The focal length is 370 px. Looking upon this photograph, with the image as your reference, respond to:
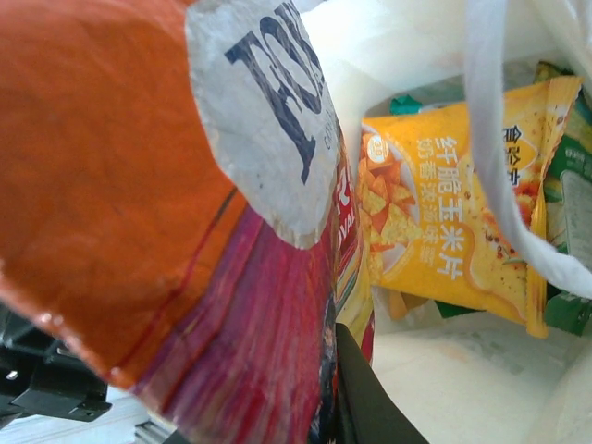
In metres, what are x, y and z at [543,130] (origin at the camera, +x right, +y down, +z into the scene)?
(0.129, -0.046, 0.186)

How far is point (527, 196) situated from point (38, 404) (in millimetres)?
266

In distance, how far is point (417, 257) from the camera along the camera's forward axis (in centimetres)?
25.3

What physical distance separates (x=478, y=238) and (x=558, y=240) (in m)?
0.039

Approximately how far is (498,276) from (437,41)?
142 millimetres

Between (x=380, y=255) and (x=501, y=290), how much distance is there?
0.089m

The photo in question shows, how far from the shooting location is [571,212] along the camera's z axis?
7.67 inches

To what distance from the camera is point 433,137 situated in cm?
23.2

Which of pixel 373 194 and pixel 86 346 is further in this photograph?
pixel 373 194

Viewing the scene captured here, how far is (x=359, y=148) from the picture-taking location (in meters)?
0.291

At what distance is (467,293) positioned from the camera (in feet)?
0.746

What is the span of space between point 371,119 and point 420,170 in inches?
2.32

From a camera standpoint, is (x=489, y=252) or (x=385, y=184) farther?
(x=385, y=184)

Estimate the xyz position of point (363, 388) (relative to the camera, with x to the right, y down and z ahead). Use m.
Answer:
(0.013, 0.032, 0.069)

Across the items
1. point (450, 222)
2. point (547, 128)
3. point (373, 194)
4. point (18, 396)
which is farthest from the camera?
point (373, 194)

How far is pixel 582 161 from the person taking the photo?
20.0cm

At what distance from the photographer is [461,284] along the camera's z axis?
9.04 inches

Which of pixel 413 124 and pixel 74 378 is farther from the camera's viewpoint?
pixel 413 124

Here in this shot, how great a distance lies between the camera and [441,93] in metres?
0.270

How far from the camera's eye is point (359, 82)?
261 millimetres

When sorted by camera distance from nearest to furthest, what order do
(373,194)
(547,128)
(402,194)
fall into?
(547,128), (402,194), (373,194)

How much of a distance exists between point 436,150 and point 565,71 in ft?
0.272

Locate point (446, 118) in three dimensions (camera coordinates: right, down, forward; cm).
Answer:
(9.5, -6.3, 22.5)
